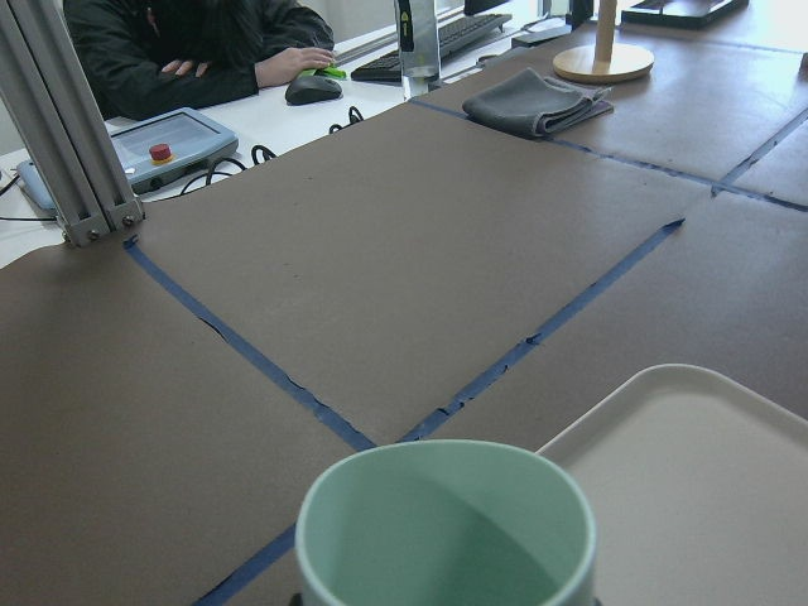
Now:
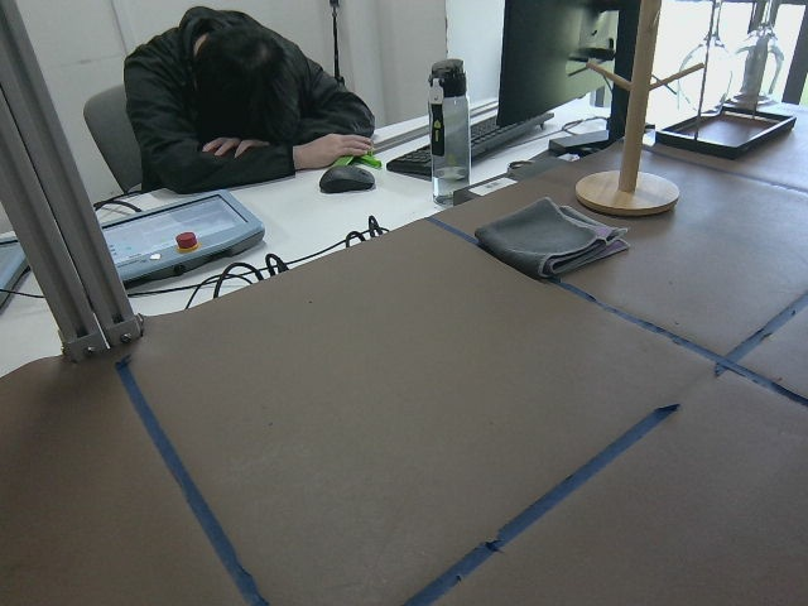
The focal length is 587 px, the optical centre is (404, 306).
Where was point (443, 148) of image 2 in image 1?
[412, 43]
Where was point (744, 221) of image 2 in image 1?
[717, 78]
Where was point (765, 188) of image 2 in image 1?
[733, 51]
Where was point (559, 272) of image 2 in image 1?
[552, 131]
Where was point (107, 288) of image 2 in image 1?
[108, 172]
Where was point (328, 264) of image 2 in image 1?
[320, 145]
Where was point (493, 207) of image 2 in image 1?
[475, 84]
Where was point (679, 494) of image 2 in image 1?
[697, 284]
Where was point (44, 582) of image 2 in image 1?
[100, 420]
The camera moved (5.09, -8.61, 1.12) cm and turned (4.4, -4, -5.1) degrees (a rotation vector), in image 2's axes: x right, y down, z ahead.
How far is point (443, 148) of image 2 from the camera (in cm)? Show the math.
Match in image 1: (412, 43)
Lens distortion: small
Without the rotation = (412, 43) rotated by (-4.4, 4, 5.1) degrees = (473, 98)
Shift in y = 98 − 148 = -50 px
Pixels from centre = 98 − 306 = -208 px
Depth = (focal length × move down − pixels from centre × move ahead) ÷ shift = (587 × (-8.61) − (-208) × 1.12) ÷ (-50) = (-5054.07 − (-232.96)) ÷ (-50) = -4821.11 ÷ (-50) = 96.4 cm
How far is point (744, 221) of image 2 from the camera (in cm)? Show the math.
Match in image 1: (717, 78)
Lens distortion: small
Without the rotation = (717, 78) rotated by (-4.4, 4, 5.1) degrees = (781, 151)
Shift in y = 151 − 221 = -70 px
Pixels from centre = 151 − 306 = -155 px
Depth = (focal length × move down − pixels from centre × move ahead) ÷ shift = (587 × (-8.61) − (-155) × 1.12) ÷ (-70) = (-5054.07 − (-173.6)) ÷ (-70) = -4880.47 ÷ (-70) = 69.7 cm
